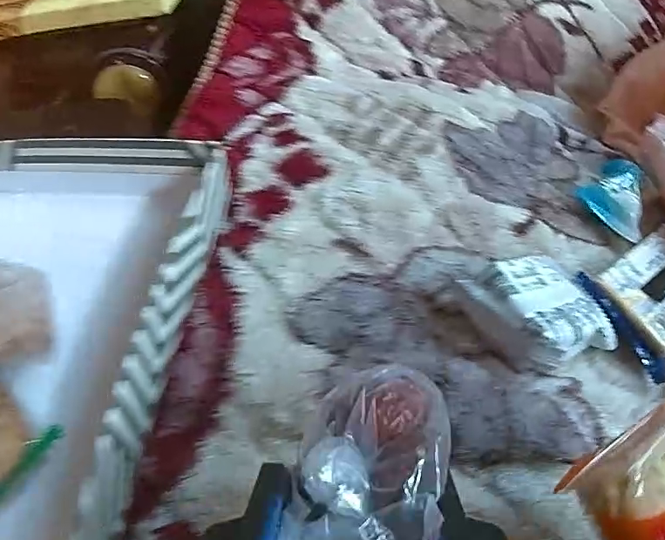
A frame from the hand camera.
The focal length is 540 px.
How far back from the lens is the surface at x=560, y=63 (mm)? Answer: 428
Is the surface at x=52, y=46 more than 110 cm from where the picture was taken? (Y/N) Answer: N
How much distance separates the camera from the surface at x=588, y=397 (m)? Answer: 0.21
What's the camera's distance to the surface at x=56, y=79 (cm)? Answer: 54
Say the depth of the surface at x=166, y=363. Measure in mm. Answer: 203
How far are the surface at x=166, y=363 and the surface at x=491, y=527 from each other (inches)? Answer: 6
